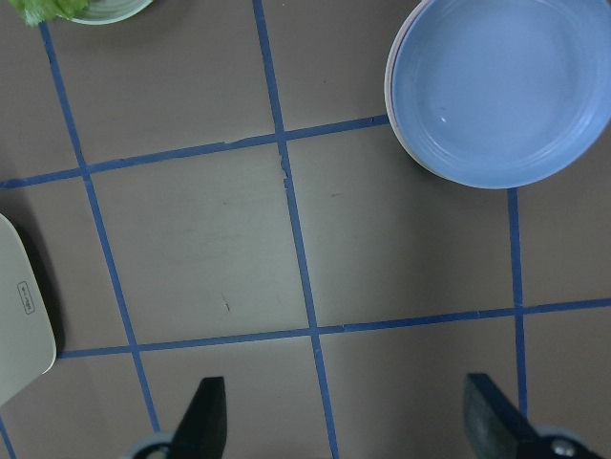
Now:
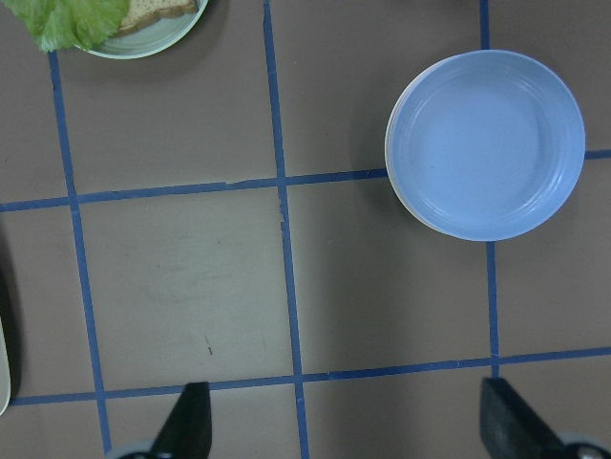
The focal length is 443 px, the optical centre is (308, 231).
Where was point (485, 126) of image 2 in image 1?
[503, 56]
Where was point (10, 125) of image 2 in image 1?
[17, 102]
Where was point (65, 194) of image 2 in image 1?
[76, 165]
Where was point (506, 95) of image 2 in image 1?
[527, 16]
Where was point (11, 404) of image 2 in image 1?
[59, 357]
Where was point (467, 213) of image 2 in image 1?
[483, 157]
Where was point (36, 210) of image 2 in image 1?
[53, 182]
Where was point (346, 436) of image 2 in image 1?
[365, 384]
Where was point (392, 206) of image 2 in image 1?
[400, 154]
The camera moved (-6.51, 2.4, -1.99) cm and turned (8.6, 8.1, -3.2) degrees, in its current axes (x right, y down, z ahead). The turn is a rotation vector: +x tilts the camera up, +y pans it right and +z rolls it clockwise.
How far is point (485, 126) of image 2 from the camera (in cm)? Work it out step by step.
Same point in image 1: (503, 56)
Lens distortion: small
With the camera's turn undone = (503, 56) rotated by (-8.6, -8.1, 3.2) degrees = (432, 144)
Parallax in x = 432 − 485 = -53 px
Pixels from centre = 432 − 308 = 124 px
Depth = (focal length × move right − pixels from centre × move ahead) ÷ parallax = (443 × (-6.51) − 124 × (-1.99)) ÷ (-53) = (-2883.93 − (-246.76)) ÷ (-53) = -2637.17 ÷ (-53) = 49.8 cm
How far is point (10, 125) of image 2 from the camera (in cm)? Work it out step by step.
Same point in image 1: (17, 102)
Lens distortion: small
With the camera's turn undone = (17, 102) rotated by (-8.6, -8.1, 3.2) degrees = (-62, 143)
Parallax in x = -62 − 10 = -72 px
Pixels from centre = -62 − 308 = -370 px
Depth = (focal length × move right − pixels from centre × move ahead) ÷ parallax = (443 × (-6.51) − (-370) × (-1.99)) ÷ (-72) = (-2883.93 − 736.3) ÷ (-72) = -3620.23 ÷ (-72) = 50.3 cm
